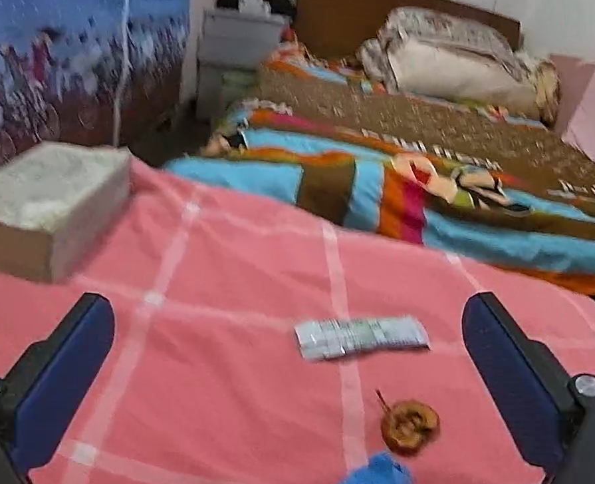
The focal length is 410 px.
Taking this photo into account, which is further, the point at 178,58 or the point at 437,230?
the point at 178,58

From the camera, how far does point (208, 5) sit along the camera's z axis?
1842mm

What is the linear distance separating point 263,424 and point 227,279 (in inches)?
3.84

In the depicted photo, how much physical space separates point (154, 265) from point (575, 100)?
83.74 inches

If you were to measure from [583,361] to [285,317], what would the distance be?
7.93 inches

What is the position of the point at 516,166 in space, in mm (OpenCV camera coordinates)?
(611, -190, 1009)

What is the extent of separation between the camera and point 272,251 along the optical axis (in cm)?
27.1

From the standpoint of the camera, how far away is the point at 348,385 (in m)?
0.19

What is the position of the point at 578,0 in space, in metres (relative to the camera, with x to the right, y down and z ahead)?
(1.507, -1.187, 1.485)

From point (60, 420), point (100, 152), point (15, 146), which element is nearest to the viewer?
point (60, 420)

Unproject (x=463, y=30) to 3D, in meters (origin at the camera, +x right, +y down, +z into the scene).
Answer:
(0.857, -1.039, 1.748)

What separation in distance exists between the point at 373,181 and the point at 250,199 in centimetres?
27.9

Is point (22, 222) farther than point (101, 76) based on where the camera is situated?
No

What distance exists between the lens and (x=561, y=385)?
6.9cm

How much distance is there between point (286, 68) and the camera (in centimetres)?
161.5

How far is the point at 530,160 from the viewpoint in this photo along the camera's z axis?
111.2 centimetres

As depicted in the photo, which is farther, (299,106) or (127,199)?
(299,106)

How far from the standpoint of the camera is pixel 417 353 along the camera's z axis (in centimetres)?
21.3

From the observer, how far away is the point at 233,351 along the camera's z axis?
0.634 feet

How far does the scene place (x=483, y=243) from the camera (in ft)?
1.88

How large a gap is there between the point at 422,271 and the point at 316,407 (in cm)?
14.4

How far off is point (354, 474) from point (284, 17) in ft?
6.97

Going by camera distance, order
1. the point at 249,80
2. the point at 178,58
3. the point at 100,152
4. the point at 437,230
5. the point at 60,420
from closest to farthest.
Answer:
1. the point at 60,420
2. the point at 100,152
3. the point at 437,230
4. the point at 178,58
5. the point at 249,80
